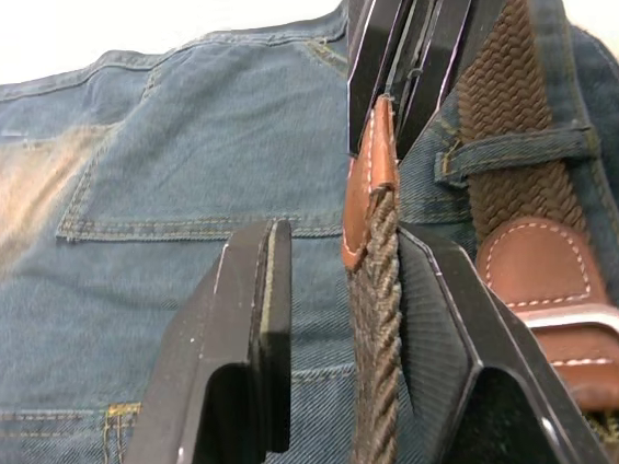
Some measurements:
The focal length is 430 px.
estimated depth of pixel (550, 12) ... 186 millimeters
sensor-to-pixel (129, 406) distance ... 173 millimeters
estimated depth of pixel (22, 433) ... 182 millimeters
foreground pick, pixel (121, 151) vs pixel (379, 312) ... pixel (379, 312)
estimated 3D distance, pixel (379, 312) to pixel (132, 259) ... 170 millimeters
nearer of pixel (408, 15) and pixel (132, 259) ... pixel (408, 15)
